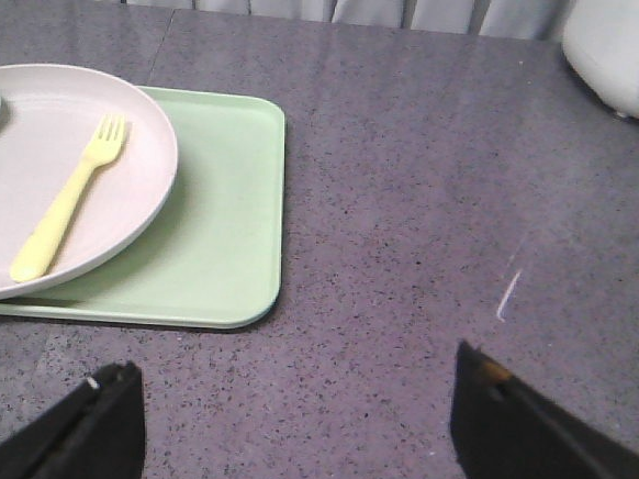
Question: How far forward is the fork seen at x=32, y=260, measured from the fingertips along where the gripper points? Reply in plain English.
Answer: Depth-wise, along the approach, the fork seen at x=32, y=260 lies in front of the fingers by 225 mm.

Question: Say whether the fork seen at x=32, y=260 is left of the gripper. Write 1 for yes and 0 for no.
Answer: 1

